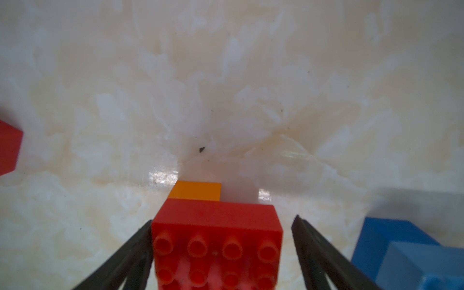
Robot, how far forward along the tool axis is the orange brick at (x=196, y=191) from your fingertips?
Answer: 1.7 cm
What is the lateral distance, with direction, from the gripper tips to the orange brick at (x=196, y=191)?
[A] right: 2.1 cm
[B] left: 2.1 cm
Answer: [B]
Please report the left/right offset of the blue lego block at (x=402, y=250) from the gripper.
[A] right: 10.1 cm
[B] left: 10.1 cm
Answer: [A]
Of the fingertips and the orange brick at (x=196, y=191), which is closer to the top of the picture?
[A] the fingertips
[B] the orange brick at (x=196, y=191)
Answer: [B]
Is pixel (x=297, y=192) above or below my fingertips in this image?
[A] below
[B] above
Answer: [B]
